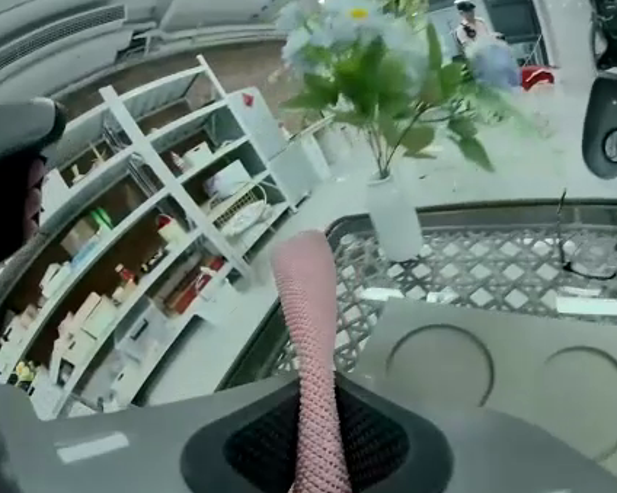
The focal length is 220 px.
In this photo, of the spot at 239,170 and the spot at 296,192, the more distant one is the spot at 296,192.
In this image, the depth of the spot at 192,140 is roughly 2.29m.
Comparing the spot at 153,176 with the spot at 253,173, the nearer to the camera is the spot at 153,176.
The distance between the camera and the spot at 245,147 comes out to 2.29m.
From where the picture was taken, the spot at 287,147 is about 2.63m away.
